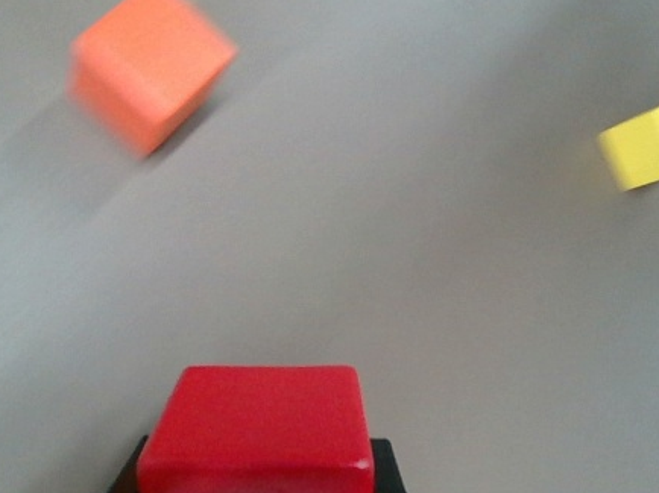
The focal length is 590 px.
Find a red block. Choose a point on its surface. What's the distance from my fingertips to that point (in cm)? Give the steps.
Where the fingertips would meet: pixel (263, 468), depth ≈ 16.4 cm
Red block: pixel (257, 463), depth ≈ 11.9 cm
Ahead = object depth − fingertip depth = 11.9 − 16.4 = -4.5 cm
Right of the fingertips ≈ 0.1 cm
Down from the fingertips ≈ -1.8 cm
Total distance = √(ahead² + right² + down²) = √((-4.5)² + 0.1² + (-1.8)²) = 4.8 cm
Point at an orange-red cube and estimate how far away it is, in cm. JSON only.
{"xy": [149, 61], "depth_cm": 25.6}
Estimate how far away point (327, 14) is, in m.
0.36
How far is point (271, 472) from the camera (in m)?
0.12
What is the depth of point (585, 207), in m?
0.42
